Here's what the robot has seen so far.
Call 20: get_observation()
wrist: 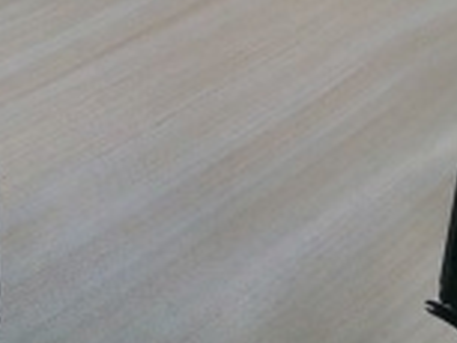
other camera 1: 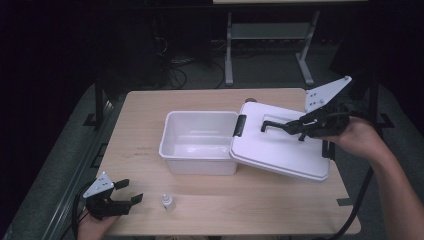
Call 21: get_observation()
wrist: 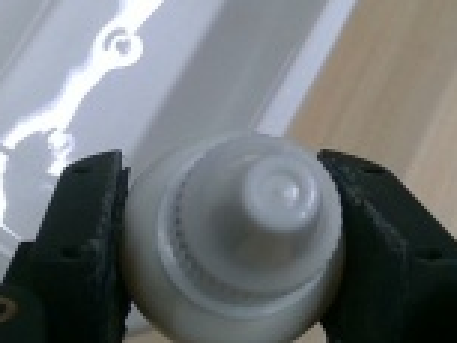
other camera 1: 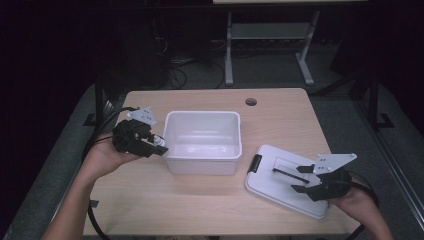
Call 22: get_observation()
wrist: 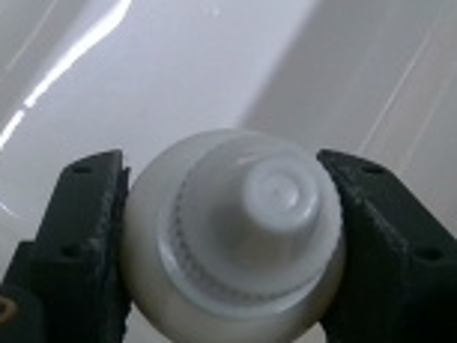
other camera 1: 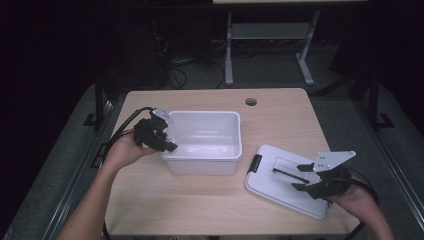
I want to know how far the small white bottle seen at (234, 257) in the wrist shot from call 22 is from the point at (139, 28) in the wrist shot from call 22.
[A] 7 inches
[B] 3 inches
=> A
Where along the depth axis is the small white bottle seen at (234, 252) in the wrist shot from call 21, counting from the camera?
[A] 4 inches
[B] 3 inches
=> B
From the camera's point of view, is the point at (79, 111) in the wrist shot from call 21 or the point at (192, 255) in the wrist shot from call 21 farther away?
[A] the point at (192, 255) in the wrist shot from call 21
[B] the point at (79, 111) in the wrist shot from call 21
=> B
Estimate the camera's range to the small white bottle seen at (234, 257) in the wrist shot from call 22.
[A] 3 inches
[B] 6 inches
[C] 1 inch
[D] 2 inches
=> A
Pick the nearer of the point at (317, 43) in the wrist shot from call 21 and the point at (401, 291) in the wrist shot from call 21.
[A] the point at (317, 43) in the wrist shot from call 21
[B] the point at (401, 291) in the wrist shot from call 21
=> B
